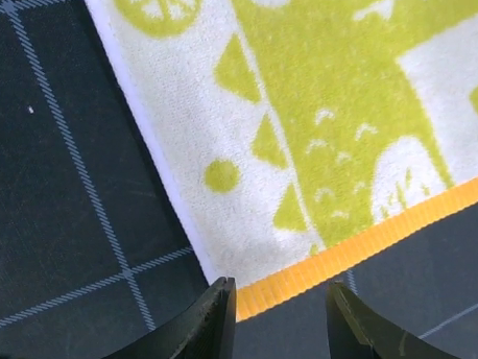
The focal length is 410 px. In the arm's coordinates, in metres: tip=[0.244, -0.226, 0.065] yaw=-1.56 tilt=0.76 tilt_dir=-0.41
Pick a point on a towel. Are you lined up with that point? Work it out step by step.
Towel: pixel (317, 123)
Where the gripper would land if lowered straight down: (244, 261)
Gap right in the picture ~ 0.036 m
Gap up in the picture ~ 0.065 m
Picture right, in the arm's axes = (cos(yaw), sin(yaw)) = (cos(-1.56), sin(-1.56)) = (0.011, -1.000)
Picture up, in the arm's axes = (-sin(yaw), cos(yaw)) = (1.000, 0.011)
Move = gap right * picture right + gap up * picture up = 0.036 * (0.011, -1.000) + 0.065 * (1.000, 0.011) = (0.065, -0.035) m
Goal = tip + move = (0.244, -0.226) + (0.065, -0.035) = (0.309, -0.261) m
Distance to move = sqrt(0.065**2 + (-0.035)**2) = 0.074 m
Lined up (within 0.02 m)? 0.074 >= 0.02, so no
